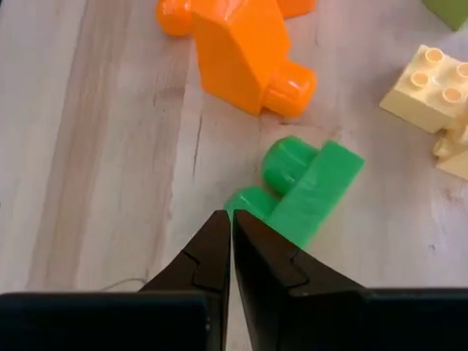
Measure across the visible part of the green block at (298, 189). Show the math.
True span ≈ 3.8 cm
Edge pixels: (263, 163), (329, 213)
Span in the image = √((329 − 263)² + (213 − 163)²) = 83 px
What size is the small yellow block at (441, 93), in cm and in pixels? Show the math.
True span ≈ 3.2 cm
Edge pixels: (403, 74), (465, 105)
Span in the image = √((465 − 403)² + (105 − 74)²) = 69 px
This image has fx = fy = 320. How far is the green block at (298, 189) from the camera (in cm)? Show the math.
Depth = focal length × true span ÷ span in the image = 320 × 3.8 ÷ 83 = 14.7 cm
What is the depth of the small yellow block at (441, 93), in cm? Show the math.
Depth = focal length × true span ÷ span in the image = 320 × 3.2 ÷ 69 = 14.8 cm
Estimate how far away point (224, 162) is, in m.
0.175
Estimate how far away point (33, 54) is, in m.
0.208
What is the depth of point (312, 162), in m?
0.141
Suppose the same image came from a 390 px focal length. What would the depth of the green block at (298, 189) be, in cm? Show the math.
Depth = focal length × true span ÷ span in the image = 390 × 3.8 ÷ 83 = 17.9 cm
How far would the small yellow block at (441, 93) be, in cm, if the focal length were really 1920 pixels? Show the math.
Depth = focal length × true span ÷ span in the image = 1920 × 3.2 ÷ 69 = 89.0 cm
